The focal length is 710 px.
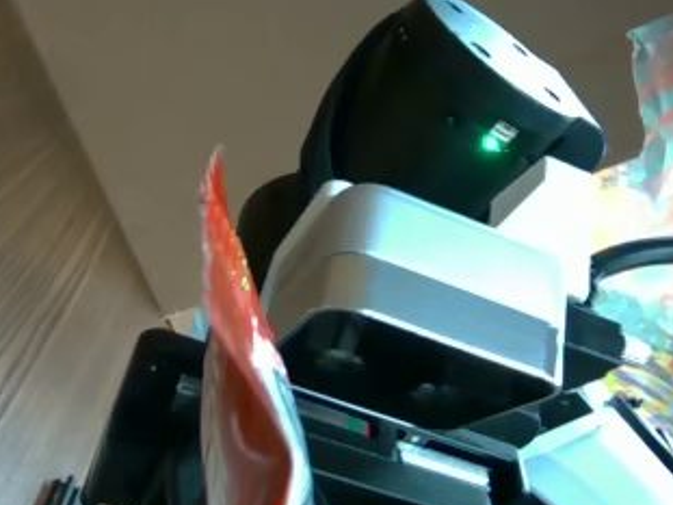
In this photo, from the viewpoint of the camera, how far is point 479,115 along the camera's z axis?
0.610ft

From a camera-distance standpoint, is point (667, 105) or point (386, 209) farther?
point (667, 105)

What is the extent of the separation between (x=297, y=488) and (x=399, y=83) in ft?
0.482

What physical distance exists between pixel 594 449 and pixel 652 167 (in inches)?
89.69

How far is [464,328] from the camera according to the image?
0.353ft

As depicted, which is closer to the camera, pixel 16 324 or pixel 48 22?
pixel 16 324

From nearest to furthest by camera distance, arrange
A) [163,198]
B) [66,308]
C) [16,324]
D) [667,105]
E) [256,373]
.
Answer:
[256,373] < [16,324] < [66,308] < [163,198] < [667,105]

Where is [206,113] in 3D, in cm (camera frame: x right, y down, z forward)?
(-15.8, -16.7, 84.2)

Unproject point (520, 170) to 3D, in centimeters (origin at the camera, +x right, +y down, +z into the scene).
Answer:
(4.8, -2.2, 19.4)

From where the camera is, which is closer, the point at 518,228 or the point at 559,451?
the point at 518,228

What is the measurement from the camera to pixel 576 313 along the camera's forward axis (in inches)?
4.77

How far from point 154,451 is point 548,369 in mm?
102

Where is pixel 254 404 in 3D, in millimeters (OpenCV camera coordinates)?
(-8, 15, 69)

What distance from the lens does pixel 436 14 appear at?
18.8 centimetres

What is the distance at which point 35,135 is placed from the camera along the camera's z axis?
0.745 meters

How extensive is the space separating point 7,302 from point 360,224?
0.573 m

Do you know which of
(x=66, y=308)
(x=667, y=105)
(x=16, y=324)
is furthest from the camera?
(x=667, y=105)

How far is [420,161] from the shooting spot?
19.5 cm

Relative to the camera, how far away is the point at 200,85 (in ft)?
2.718

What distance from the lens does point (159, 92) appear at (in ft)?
2.715

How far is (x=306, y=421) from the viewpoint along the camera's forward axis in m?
0.154

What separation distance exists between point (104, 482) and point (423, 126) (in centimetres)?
12.5

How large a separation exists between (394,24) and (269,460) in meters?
0.163
